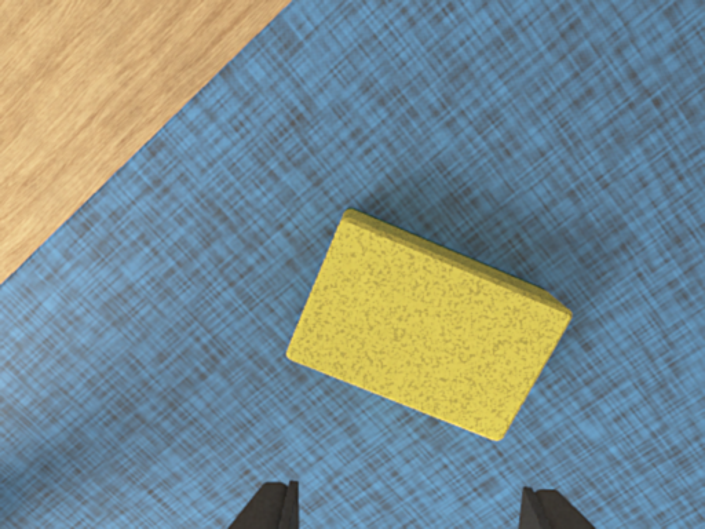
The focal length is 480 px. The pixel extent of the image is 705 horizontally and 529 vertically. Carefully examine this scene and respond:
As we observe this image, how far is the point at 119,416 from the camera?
0.274 m

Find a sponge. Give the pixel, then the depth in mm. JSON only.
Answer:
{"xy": [427, 325], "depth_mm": 215}

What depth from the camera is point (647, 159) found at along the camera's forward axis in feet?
0.752

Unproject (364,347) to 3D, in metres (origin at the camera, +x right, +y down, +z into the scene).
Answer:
(0.005, 0.038, 0.219)

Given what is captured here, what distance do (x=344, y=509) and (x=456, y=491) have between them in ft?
0.218

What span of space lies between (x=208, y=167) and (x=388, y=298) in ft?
0.363

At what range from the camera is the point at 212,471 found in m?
0.281

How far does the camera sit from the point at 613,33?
8.52 inches

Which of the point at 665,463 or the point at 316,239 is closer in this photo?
the point at 316,239

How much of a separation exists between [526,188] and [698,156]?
0.081 meters

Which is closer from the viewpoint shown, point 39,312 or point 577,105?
point 577,105

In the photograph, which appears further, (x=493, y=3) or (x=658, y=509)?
(x=658, y=509)

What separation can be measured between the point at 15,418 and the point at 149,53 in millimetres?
872

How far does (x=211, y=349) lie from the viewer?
10.30 inches

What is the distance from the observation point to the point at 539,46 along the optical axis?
0.717ft

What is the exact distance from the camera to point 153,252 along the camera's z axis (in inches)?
9.81

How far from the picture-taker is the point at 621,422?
0.264 metres

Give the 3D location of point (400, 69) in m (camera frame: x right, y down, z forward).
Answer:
(0.022, -0.091, 0.223)
